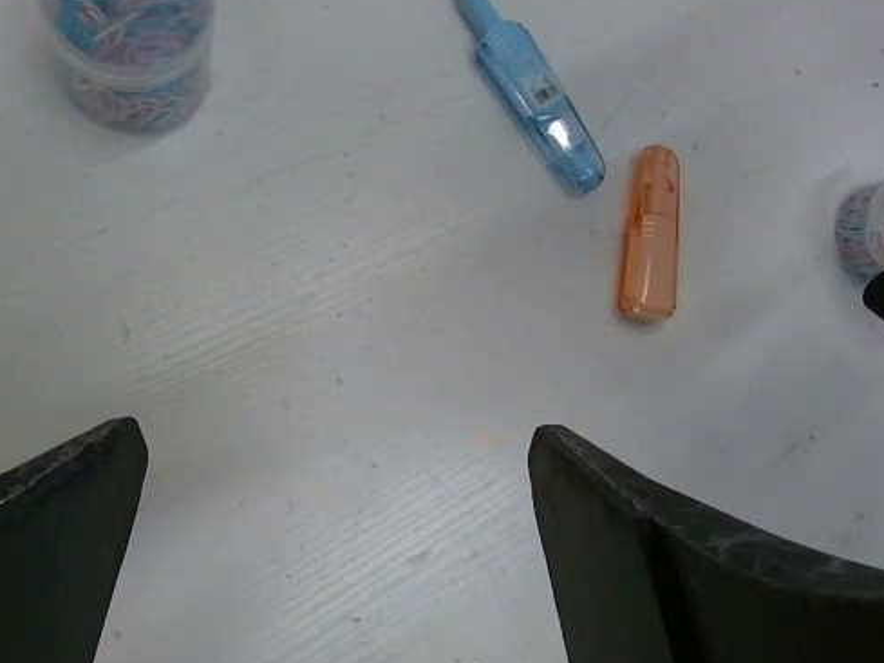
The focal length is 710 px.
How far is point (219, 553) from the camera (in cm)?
28.3
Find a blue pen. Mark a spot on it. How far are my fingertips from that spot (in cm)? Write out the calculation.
Where the fingertips would meet: at (333, 439), depth ≈ 14.9 cm
Blue pen: at (510, 58), depth ≈ 32.1 cm
Forward = object depth - fingertip depth = 32.1 - 14.9 = 17.2 cm
Right of the fingertips ≈ 7.4 cm
Down from the fingertips ≈ -15.3 cm
Distance = √(forward² + right² + down²) = √(17.2² + 7.4² + (-15.3)²) = 24.2 cm
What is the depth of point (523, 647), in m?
0.310
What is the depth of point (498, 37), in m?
0.321
